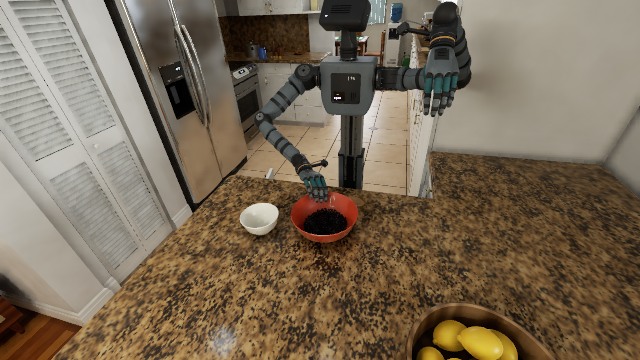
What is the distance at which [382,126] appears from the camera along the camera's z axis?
12.733 feet

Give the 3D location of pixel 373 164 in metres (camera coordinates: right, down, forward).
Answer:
(0.600, -0.174, 3.030)

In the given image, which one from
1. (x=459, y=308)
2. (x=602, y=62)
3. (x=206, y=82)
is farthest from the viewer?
(x=206, y=82)

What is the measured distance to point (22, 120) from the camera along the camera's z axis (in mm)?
1272

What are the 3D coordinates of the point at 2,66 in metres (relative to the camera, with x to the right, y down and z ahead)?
(-1.399, -0.500, 1.191)

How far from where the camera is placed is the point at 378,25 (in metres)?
6.70

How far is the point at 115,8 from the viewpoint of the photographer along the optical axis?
158.6 cm

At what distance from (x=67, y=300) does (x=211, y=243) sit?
4.210 ft

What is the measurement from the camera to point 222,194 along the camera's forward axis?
111.8 cm

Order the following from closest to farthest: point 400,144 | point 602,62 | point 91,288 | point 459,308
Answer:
point 459,308, point 602,62, point 91,288, point 400,144

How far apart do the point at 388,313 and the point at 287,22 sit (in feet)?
13.05

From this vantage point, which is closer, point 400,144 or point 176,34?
point 176,34

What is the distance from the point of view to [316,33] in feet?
12.16

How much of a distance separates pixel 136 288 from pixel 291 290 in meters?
0.44

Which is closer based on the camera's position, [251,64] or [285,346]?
[285,346]

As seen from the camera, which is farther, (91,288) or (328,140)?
(328,140)

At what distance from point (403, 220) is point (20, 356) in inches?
86.82

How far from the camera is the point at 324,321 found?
2.177 feet

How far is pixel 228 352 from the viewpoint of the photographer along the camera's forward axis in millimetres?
615

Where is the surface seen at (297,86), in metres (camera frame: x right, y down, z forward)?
(-0.096, -0.398, 1.149)

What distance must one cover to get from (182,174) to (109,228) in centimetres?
64.7

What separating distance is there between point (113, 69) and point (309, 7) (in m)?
2.74

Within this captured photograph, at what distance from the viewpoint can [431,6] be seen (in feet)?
20.39
